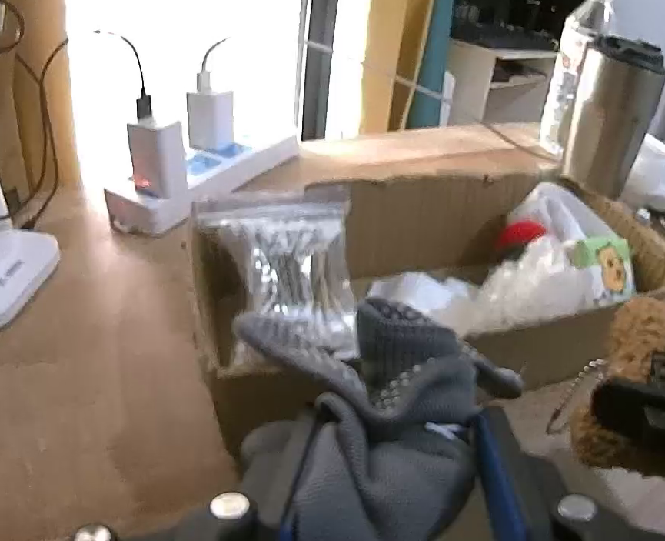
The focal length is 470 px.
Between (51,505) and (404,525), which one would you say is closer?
(404,525)

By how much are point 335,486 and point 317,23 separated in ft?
4.23

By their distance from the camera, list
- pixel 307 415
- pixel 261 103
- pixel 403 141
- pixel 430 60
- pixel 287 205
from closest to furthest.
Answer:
pixel 307 415, pixel 287 205, pixel 403 141, pixel 430 60, pixel 261 103

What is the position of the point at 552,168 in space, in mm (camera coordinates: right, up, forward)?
(237, 116, 469)

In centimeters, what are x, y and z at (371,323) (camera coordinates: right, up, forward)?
(1.0, -1.4, 12.6)

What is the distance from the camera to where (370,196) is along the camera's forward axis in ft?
0.92

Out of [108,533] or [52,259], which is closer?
[108,533]

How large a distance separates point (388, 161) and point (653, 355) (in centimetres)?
36.3

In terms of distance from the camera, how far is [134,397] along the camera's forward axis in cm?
22.8

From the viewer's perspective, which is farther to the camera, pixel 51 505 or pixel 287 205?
pixel 287 205

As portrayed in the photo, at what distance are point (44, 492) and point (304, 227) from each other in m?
0.19

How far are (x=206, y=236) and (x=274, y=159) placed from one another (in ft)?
0.71

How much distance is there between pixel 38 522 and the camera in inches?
6.45

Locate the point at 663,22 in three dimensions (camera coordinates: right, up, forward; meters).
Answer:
(1.376, 1.128, 1.467)

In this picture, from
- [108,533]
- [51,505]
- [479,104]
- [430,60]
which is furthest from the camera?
[479,104]

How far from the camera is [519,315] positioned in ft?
0.67

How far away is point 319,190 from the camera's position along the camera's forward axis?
0.27 m

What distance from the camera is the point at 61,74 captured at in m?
0.42

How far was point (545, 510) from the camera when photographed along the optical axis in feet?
0.23

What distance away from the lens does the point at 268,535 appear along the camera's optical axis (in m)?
0.07

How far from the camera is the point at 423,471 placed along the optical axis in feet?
0.31

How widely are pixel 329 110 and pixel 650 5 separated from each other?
59.69 inches

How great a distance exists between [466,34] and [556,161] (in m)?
0.96
